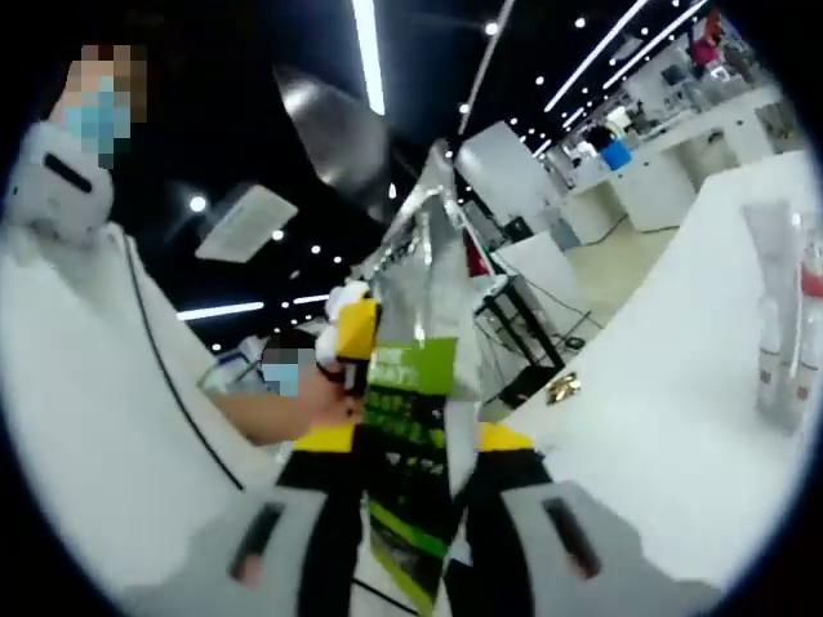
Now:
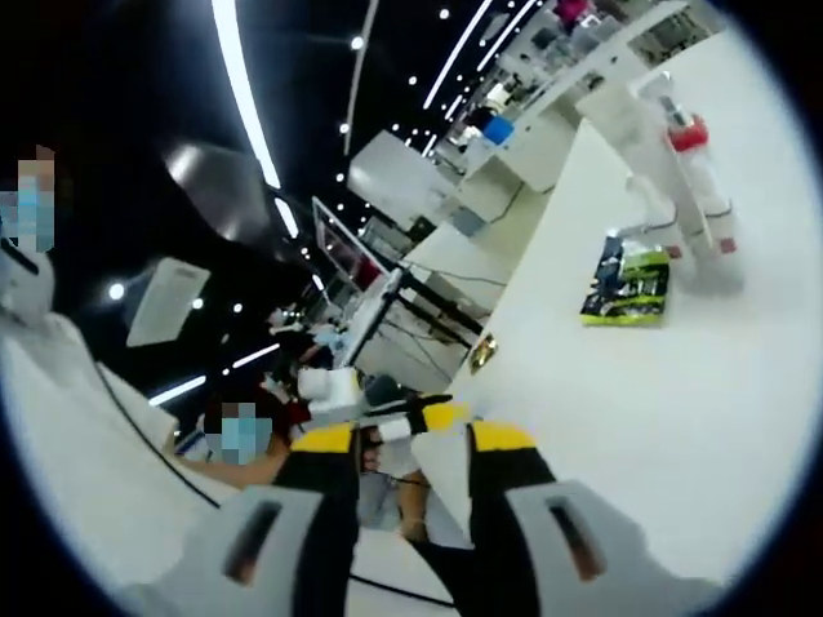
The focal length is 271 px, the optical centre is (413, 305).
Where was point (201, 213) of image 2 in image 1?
[306, 149]
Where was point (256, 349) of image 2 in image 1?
[321, 292]
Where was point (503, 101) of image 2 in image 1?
[623, 126]
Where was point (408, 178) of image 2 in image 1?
[516, 176]
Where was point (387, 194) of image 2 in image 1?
[492, 184]
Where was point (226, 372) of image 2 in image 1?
[285, 305]
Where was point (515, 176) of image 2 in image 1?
[621, 207]
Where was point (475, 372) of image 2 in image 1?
[550, 405]
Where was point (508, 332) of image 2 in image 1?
[593, 377]
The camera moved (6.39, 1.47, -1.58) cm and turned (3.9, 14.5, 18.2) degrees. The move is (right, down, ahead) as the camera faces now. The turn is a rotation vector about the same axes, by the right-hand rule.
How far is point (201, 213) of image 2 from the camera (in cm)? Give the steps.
Same point in image 1: (306, 149)
Lens distortion: too large to triangulate
Depth by eye ≈ 67.1 cm
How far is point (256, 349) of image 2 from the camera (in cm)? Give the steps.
Same point in image 1: (321, 292)
Lens distortion: too large to triangulate
Depth by eye ≈ 445.2 cm
